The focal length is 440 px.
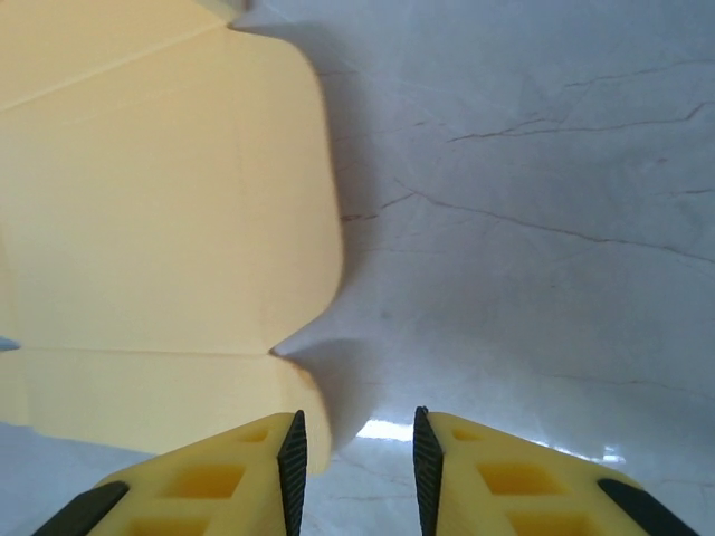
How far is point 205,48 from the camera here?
136 mm

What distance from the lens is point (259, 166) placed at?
0.13 meters

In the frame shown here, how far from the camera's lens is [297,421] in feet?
0.28

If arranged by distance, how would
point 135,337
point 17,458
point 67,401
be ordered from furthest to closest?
point 17,458, point 67,401, point 135,337

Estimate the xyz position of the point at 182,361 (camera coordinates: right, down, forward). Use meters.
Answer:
(-0.062, 0.033, 0.159)

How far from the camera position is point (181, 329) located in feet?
0.52

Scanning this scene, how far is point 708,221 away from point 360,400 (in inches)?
3.74

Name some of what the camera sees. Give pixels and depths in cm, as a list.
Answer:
- table [536,168]: 10.2 cm
- paper box [156,201]: 15.4 cm

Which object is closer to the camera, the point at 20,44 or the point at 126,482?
the point at 126,482

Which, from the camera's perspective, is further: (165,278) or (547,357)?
(165,278)

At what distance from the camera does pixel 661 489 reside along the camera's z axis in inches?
3.92

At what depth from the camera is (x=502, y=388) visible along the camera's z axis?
0.11 metres

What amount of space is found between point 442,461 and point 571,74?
0.281 feet

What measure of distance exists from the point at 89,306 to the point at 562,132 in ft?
0.59

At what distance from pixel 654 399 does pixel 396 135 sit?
0.09 metres

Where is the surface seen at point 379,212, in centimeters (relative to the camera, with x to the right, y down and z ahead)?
(0.7, -1.5, 12.0)

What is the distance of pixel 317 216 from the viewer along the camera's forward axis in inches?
5.03

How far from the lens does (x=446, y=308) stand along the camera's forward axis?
115mm
